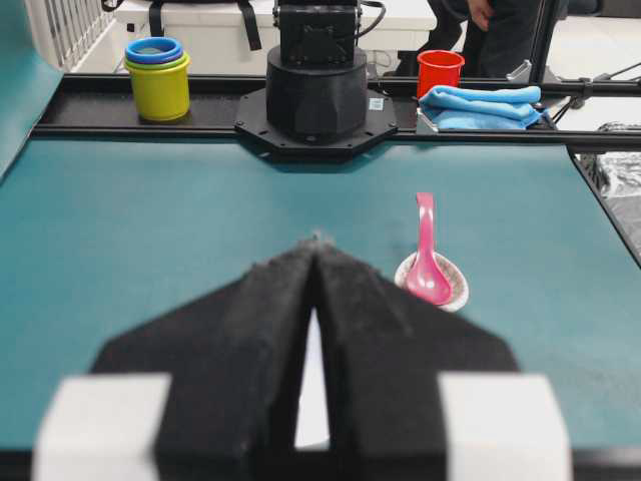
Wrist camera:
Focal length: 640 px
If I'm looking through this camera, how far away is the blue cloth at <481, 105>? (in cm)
81.4 cm

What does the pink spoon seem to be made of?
Probably plastic

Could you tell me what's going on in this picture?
A robot gripper reaches over a teal tabletop where a pink spoon rests on a small round dish, with stacked colourful cups, a black robot base, a red cup and a blue cloth along the far edge.

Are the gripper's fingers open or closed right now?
The gripper looks closed, with its fingertips meeting.

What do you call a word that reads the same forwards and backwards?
A palindrome

